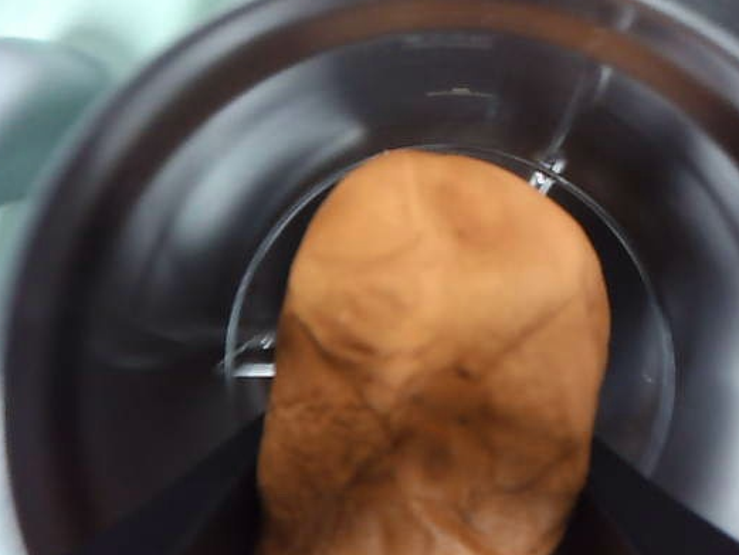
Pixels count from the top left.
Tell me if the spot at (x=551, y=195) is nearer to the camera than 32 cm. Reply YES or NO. YES.
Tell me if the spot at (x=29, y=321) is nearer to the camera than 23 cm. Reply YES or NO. YES.
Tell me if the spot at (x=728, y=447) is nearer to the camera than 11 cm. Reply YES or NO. NO.
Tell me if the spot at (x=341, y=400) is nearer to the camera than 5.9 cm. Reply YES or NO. NO.
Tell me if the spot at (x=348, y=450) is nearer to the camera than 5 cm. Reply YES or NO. NO.
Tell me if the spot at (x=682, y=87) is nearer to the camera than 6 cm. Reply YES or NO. NO.
